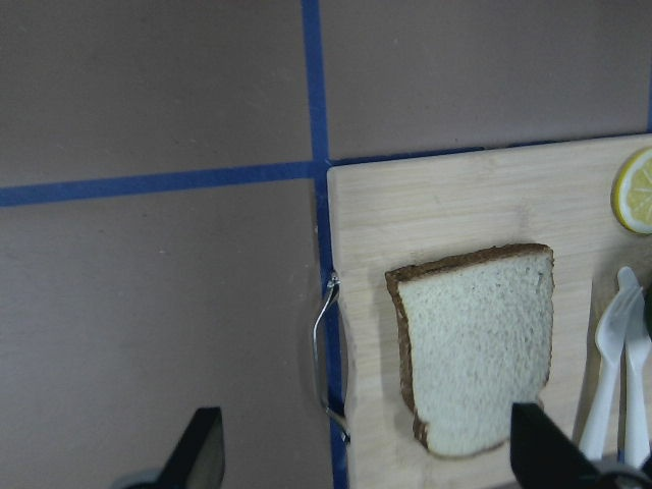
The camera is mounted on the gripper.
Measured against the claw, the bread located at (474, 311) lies right.
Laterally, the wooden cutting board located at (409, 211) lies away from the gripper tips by 3.6 centimetres right.
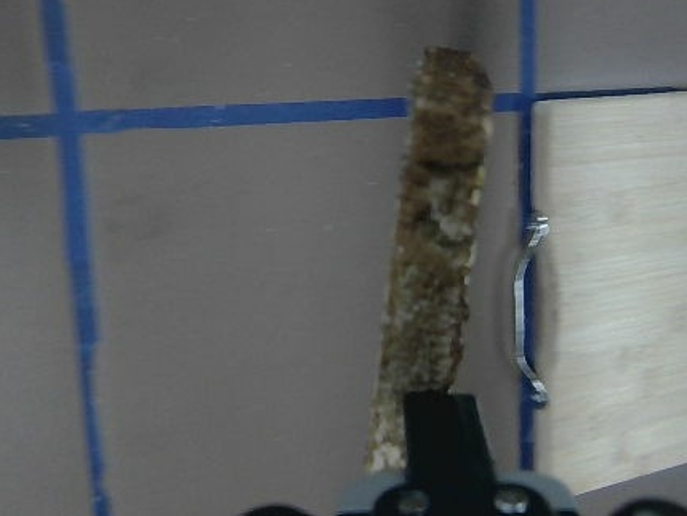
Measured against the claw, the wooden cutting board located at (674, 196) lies right.
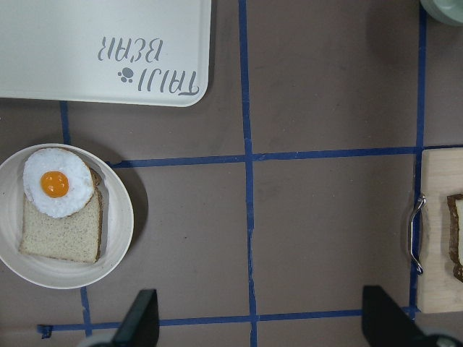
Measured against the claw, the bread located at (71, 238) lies left.
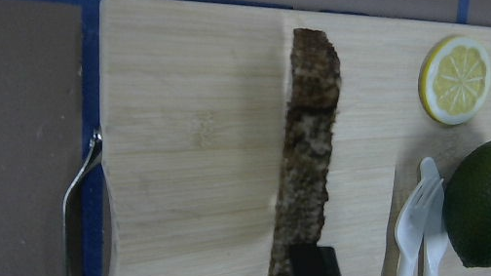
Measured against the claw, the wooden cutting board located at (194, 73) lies left.
